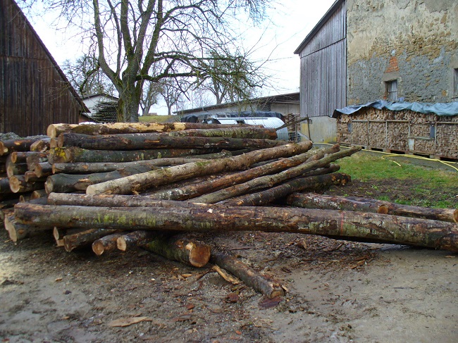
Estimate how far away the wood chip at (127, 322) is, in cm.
369.0
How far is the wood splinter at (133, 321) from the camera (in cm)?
369.0
